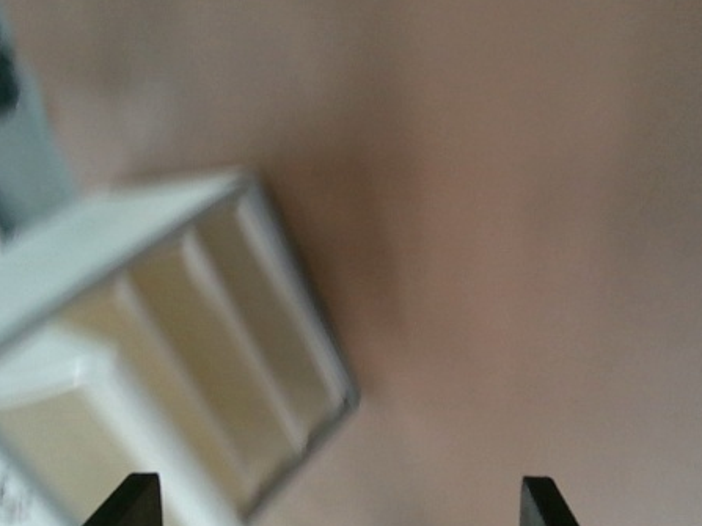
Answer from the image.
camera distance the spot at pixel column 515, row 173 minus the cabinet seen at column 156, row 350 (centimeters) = -13
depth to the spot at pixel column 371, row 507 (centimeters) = 84
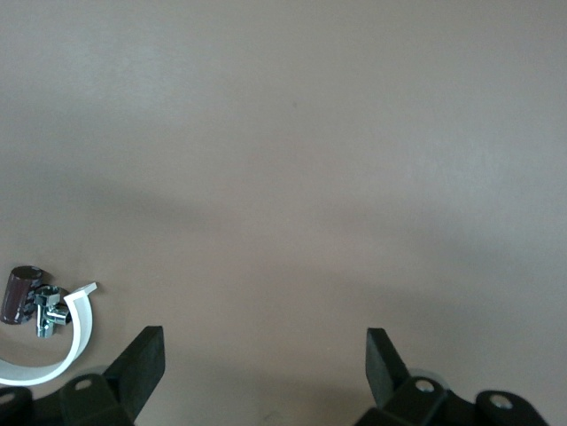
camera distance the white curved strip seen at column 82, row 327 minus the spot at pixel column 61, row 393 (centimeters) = 29
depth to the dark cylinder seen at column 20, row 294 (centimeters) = 38
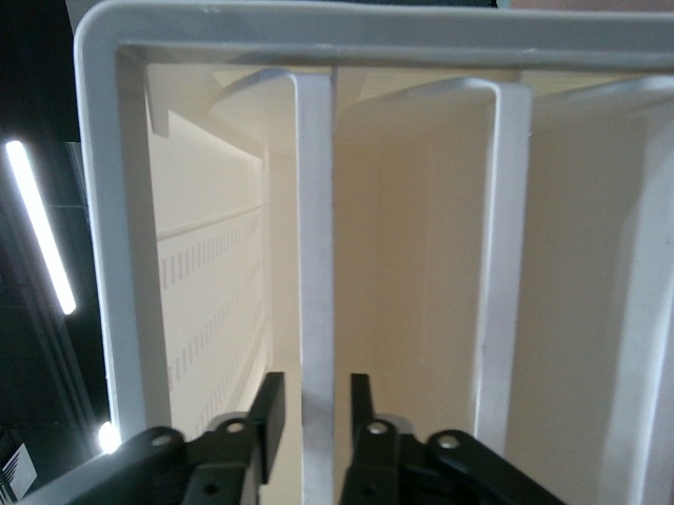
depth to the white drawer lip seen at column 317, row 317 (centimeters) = 13
